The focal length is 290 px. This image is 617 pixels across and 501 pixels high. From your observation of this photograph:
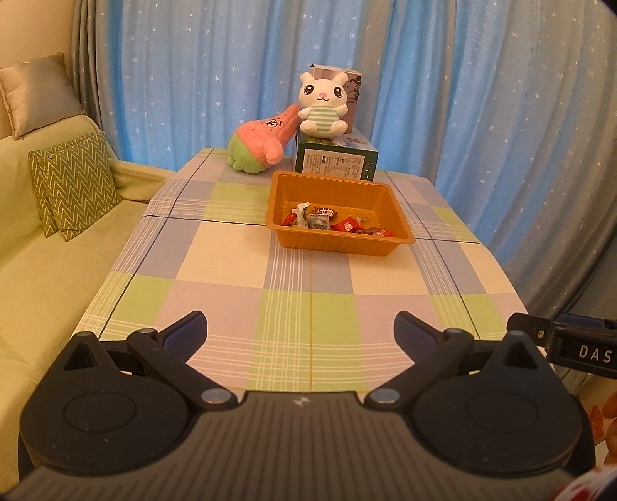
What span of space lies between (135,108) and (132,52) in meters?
0.292

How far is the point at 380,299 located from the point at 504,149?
822 mm

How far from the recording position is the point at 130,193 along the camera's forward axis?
3.946ft

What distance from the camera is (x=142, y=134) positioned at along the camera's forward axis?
1.210 m

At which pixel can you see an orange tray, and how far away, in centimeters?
(397, 238), 50.5 centimeters

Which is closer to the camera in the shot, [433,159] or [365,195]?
[365,195]

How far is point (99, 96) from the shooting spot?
1.059 m

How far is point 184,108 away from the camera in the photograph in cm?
108.9

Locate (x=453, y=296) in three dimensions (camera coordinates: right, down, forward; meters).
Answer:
(0.289, 0.099, 0.487)

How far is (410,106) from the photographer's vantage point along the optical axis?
2.978ft

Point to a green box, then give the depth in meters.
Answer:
(336, 163), 0.701 meters

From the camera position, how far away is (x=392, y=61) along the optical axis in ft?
2.563

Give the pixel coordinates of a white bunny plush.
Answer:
(322,104)

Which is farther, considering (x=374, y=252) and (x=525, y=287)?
(x=525, y=287)

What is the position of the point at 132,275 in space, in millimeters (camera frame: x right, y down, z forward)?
(-286, 53, 427)

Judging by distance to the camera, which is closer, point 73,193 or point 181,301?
point 181,301

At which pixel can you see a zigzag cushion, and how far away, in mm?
(73, 185), 904 mm

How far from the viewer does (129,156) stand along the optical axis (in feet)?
4.233

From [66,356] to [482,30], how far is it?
1172 millimetres

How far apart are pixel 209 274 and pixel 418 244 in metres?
0.444

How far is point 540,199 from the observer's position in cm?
88.8
